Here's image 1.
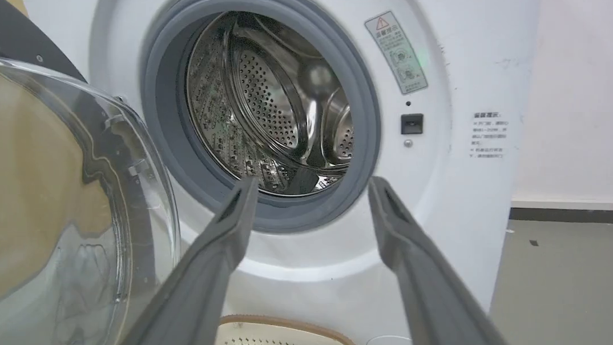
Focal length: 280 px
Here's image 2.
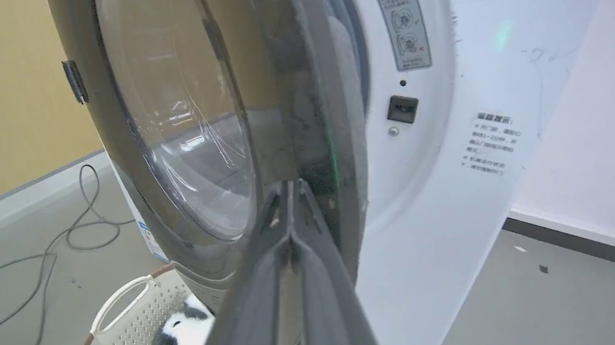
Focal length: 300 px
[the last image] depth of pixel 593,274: 702 mm
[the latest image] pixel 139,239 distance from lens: 796 mm
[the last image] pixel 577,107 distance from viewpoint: 629 mm
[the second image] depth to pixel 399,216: 315 mm
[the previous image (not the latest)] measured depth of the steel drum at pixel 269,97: 764 mm
